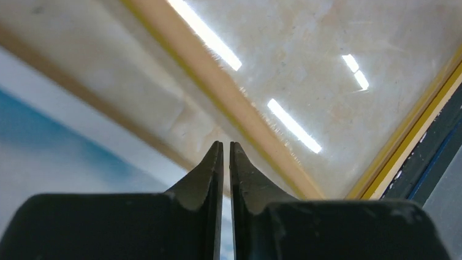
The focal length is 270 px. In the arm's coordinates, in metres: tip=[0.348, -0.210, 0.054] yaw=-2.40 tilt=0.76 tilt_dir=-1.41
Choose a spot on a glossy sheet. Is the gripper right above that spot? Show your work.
Glossy sheet: pixel (334, 39)
Going straight down, the gripper lands at: (199, 128)
Gap right in the image ≈ 0.126 m
Gap up in the image ≈ 0.061 m
Image right, in the arm's axes = (cos(yaw), sin(yaw)) = (cos(-2.40), sin(-2.40)) = (-0.737, -0.675)
Image up, in the arm's axes = (-sin(yaw), cos(yaw)) = (0.675, -0.737)
Move = gap right × image right + gap up × image up = 0.126 × (-0.737, -0.675) + 0.061 × (0.675, -0.737) = (-0.052, -0.130) m
Goal = tip + move = (0.348, -0.210) + (-0.052, -0.130) = (0.296, -0.340) m
Length of the move = √((-0.052)² + (-0.130)²) = 0.140 m
Lined up (within 0.02 m)? 0.140 ≥ 0.02, so no
